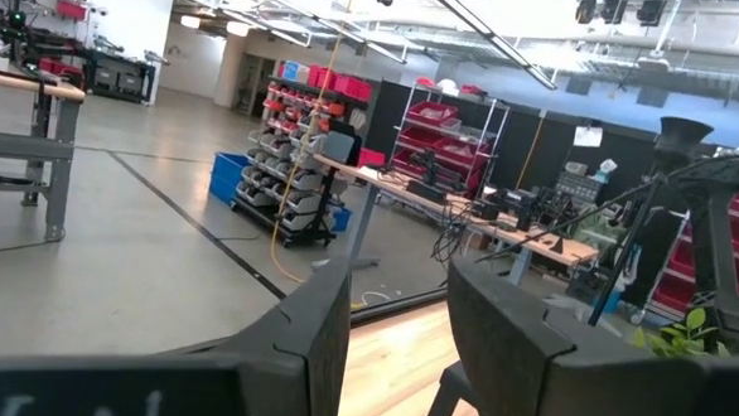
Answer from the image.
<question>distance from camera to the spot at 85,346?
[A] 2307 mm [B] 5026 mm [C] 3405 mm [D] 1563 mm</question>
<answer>[D]</answer>
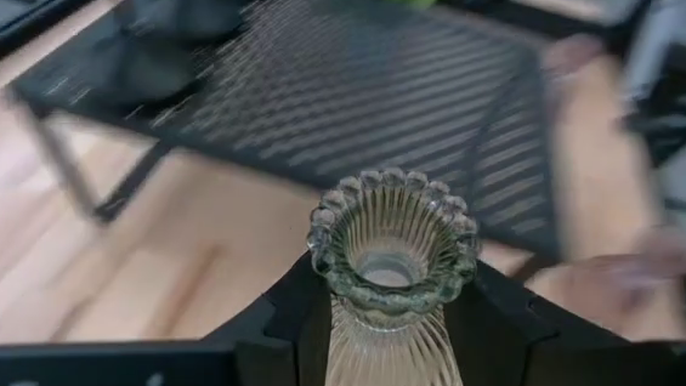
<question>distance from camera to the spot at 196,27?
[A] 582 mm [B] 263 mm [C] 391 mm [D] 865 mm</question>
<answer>[B]</answer>
